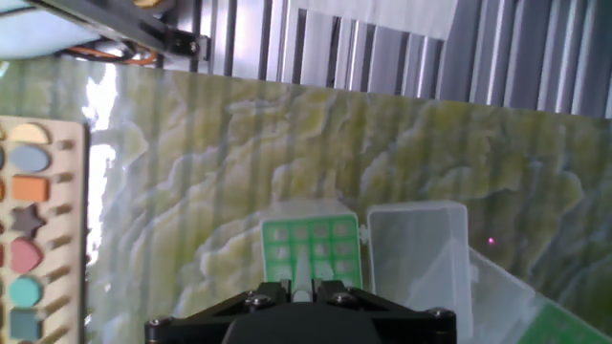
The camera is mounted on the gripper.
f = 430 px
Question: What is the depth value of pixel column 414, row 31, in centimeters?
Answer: 49.6 centimeters

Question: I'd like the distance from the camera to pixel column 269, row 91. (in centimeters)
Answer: 50.3 centimeters

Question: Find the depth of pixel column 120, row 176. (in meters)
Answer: 0.516 meters

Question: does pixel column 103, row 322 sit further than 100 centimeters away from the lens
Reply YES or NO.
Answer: NO

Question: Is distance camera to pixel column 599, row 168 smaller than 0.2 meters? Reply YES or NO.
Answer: NO

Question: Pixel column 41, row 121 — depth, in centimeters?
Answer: 50.3 centimeters

